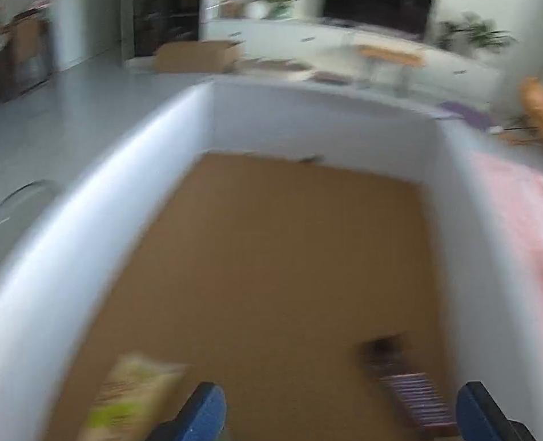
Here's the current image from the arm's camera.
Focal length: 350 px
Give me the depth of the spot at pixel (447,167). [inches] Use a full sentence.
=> As far as I can tell, the spot at pixel (447,167) is 12.7 in from the camera.
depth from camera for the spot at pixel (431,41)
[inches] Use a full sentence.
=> Measured from the camera, the spot at pixel (431,41) is 90.3 in away.
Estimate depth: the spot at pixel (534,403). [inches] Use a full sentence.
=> The distance from the camera to the spot at pixel (534,403) is 4.4 in.
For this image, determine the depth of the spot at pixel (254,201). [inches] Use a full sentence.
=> The picture puts the spot at pixel (254,201) at a depth of 13.8 in.
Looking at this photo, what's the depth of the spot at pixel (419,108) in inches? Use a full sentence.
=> Along the camera's viewing axis, the spot at pixel (419,108) is 14.5 in out.
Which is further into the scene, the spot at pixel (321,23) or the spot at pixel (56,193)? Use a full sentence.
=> Of the spot at pixel (321,23) and the spot at pixel (56,193), the one with the larger depth is the spot at pixel (321,23).
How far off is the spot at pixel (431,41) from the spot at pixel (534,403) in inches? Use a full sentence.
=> The spot at pixel (534,403) and the spot at pixel (431,41) are 112.6 in apart.
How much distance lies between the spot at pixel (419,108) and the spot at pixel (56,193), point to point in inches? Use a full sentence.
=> The Euclidean distance from the spot at pixel (419,108) to the spot at pixel (56,193) measures 63.5 in.
